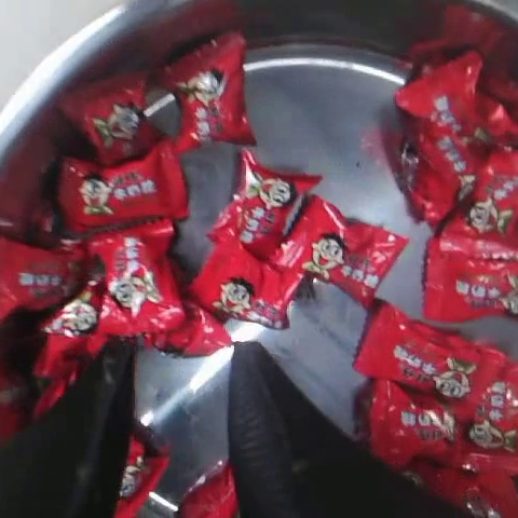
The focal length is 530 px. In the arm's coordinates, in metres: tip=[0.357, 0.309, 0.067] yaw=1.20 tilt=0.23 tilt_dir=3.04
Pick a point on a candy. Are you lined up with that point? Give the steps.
Candy: at (205, 80)
Spot straight below the gripper: (193, 301)
Gap right in the image ≈ 0.002 m
Gap up in the image ≈ 0.074 m
Image right, in the arm's axes = (cos(yaw), sin(yaw)) = (cos(1.20), sin(1.20)) = (0.362, 0.932)
Image up, in the arm's axes = (-sin(yaw), cos(yaw)) = (-0.932, 0.362)
Move = gap right · image right + gap up · image up = 0.002 · (0.362, 0.932) + 0.074 · (-0.932, 0.362) = (-0.068, 0.029) m
New position = tip + move = (0.357, 0.309) + (-0.068, 0.029) = (0.289, 0.338) m
Length of the move = √((-0.068)² + 0.029²) = 0.074 m
Lined up (within 0.02 m)? 0.074 ≥ 0.02, so no
